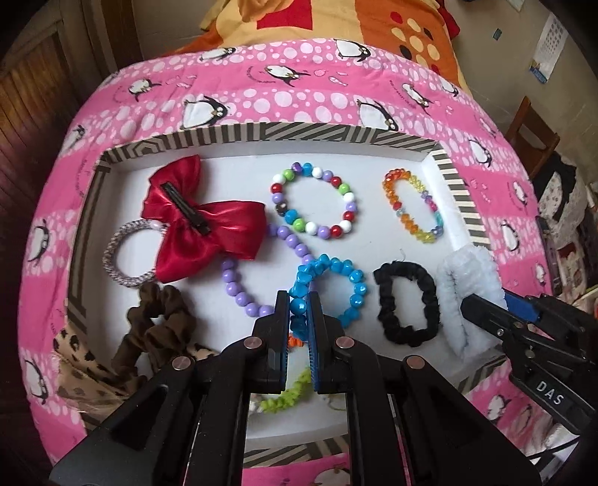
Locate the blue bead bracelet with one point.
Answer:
(329, 292)

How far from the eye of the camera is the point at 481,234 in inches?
6.32

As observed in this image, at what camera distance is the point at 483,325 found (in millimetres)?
105

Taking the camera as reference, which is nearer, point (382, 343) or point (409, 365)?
point (409, 365)

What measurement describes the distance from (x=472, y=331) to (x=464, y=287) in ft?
0.110

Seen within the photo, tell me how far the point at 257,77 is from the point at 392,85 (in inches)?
7.24

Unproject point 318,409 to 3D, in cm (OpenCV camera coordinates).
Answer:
(1.5, 10.9, 12.4)

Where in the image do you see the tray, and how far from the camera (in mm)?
[262, 135], 172 mm

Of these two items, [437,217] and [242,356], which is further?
[437,217]

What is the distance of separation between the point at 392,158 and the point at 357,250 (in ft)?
0.387

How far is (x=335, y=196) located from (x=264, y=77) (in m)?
0.176

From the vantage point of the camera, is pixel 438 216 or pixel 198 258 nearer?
pixel 198 258

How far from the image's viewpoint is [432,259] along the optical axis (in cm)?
18.0

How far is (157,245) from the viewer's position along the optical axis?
14.9 cm

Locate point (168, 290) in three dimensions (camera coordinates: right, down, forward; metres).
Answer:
(-0.079, 0.028, 0.126)

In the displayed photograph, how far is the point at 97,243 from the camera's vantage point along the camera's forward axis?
5.14 inches

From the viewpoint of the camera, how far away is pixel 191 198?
0.157 metres

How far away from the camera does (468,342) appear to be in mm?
121

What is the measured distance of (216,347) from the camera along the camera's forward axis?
0.431 feet
